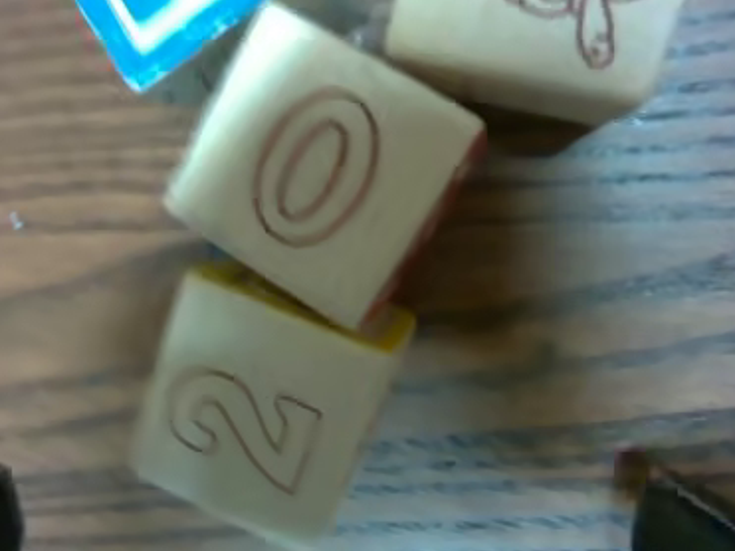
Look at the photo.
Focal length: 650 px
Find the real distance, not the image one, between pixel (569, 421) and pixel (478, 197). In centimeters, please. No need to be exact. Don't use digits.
four centimetres

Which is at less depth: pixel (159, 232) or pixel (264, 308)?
pixel (264, 308)

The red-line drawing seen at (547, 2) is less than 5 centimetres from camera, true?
no

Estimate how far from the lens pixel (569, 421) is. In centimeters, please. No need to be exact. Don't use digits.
eleven centimetres

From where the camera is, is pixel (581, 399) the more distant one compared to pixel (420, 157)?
yes

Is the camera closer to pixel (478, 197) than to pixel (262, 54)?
no

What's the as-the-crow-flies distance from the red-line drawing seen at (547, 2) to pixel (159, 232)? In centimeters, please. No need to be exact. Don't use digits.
eight centimetres

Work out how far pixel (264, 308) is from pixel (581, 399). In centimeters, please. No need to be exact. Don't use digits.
six centimetres

